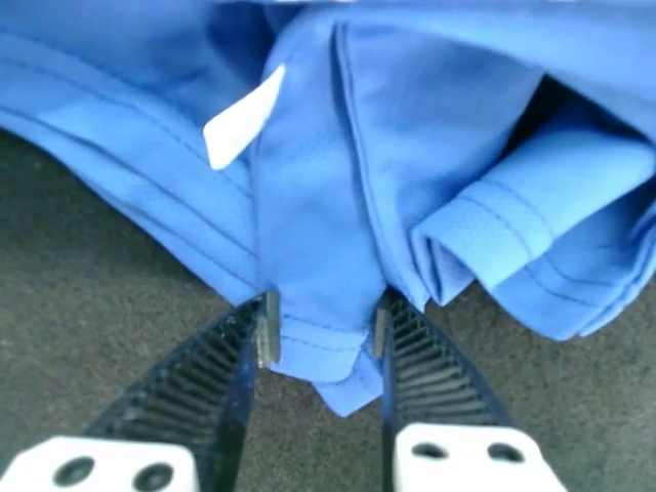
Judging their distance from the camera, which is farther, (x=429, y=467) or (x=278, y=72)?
(x=278, y=72)

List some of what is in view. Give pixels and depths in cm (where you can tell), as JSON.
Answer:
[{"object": "white tag", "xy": [244, 118]}, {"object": "blue shirt", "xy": [411, 154], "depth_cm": 12.5}]

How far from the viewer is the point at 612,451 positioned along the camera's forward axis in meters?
0.156

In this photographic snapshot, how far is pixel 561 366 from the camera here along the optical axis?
0.503ft

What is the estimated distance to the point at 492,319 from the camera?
15.4 cm

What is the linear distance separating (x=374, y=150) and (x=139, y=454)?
0.290 feet

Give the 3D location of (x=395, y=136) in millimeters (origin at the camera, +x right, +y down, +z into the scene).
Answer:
(18, -29, 124)

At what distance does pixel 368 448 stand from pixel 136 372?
0.087 meters

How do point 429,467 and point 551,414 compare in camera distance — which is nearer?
point 429,467

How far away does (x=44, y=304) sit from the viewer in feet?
0.513

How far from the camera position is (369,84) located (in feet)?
0.386

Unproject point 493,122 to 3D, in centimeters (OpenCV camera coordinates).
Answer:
(4.3, -3.2, 12.2)

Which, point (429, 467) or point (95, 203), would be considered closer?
point (429, 467)

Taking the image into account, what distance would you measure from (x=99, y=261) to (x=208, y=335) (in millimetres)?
69

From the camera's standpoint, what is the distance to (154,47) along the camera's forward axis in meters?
0.131

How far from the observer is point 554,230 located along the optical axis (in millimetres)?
117

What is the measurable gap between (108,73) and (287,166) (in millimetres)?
58

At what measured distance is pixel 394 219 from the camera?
130 mm
